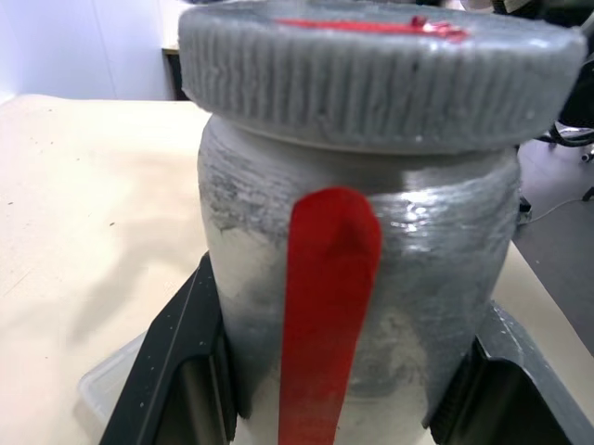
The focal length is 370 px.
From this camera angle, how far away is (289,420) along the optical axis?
6.1cm

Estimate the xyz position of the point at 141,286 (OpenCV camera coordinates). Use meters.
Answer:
(-0.117, 0.046, 0.273)

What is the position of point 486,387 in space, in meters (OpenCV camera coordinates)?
(0.032, 0.027, 0.061)

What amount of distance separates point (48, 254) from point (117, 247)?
0.180 feet

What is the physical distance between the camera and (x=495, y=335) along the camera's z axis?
2.45 inches

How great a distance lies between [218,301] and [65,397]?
0.194 m

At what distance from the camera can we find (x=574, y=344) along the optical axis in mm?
237

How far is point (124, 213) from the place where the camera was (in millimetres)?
350

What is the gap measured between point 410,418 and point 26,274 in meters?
0.316

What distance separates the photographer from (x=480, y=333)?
62 mm

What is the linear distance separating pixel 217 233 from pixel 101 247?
29.5cm

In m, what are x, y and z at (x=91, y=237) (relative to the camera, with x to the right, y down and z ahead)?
(-0.181, 0.012, 0.319)

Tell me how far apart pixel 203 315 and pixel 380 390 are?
32 mm

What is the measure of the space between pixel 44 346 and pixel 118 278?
0.066m

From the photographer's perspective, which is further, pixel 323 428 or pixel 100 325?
pixel 100 325

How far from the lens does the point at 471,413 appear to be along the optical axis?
6.4cm

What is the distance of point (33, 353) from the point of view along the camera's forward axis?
0.223 m

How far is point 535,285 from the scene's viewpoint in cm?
28.3

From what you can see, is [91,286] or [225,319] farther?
[91,286]

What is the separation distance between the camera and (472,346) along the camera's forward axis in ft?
0.201

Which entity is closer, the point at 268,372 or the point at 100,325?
the point at 268,372
